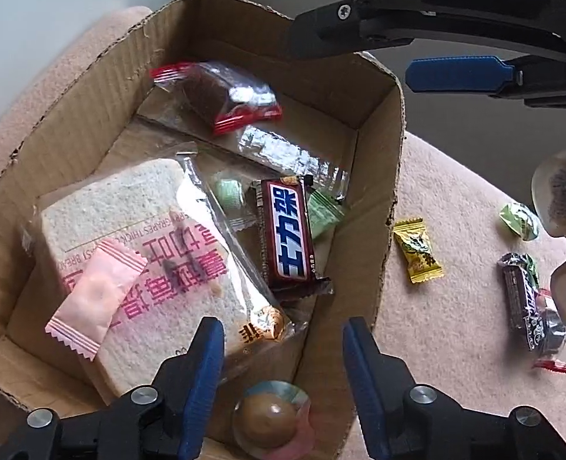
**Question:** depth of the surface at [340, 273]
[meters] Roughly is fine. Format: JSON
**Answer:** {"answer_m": 0.20}

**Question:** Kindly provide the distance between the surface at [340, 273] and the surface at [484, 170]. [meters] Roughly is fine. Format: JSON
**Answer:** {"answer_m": 0.83}

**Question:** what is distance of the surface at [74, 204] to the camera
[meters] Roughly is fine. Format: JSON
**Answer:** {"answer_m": 0.15}

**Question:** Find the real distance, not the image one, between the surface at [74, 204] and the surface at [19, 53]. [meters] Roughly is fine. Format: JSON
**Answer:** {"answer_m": 0.15}

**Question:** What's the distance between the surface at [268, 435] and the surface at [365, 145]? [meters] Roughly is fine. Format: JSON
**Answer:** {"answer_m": 0.20}

